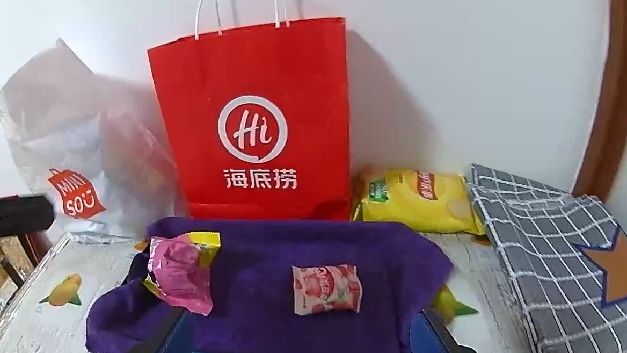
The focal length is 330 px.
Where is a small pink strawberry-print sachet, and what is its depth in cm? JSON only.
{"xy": [327, 289], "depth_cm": 34.1}
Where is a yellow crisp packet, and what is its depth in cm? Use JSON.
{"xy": [414, 200], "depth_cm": 42.7}
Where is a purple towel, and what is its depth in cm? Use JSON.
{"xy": [275, 332], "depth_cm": 32.0}
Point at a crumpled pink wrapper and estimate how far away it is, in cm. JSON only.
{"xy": [182, 273], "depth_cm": 33.1}
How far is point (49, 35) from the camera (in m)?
0.371
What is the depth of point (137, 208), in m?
0.426
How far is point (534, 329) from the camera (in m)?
0.257
